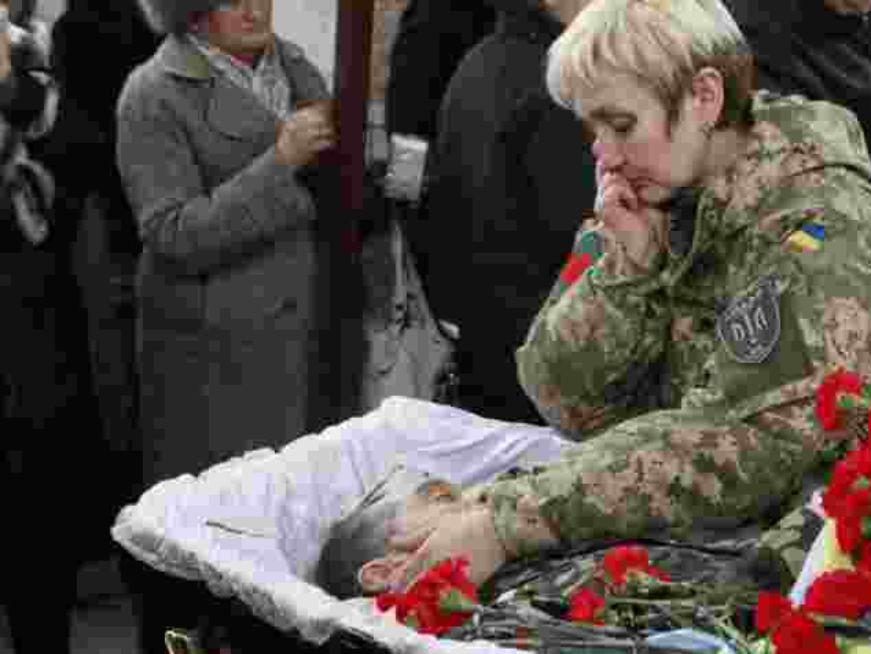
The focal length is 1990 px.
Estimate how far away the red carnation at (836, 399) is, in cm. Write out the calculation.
Endpoints: (838, 369), (838, 430)
True size ~ 7.1 cm
Size in the image = 430 - 369 = 61 px
Distance from the camera = focal length * true size / size in the image = 1990 * 7.1 / 61 = 231.6 cm
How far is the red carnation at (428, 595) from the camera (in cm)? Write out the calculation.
Endpoints: (380, 609), (465, 562)
True size ~ 11.9 cm
Size in the image = sqrt((465 - 380)**2 + (609 - 562)**2) = 97 px
Distance from the camera = focal length * true size / size in the image = 1990 * 11.9 / 97 = 244.1 cm
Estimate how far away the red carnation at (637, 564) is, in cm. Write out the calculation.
Endpoints: (604, 577), (665, 572)
True size ~ 7.7 cm
Size in the image = sqrt((665 - 604)**2 + (577 - 572)**2) = 61 px
Distance from the camera = focal length * true size / size in the image = 1990 * 7.7 / 61 = 251.2 cm
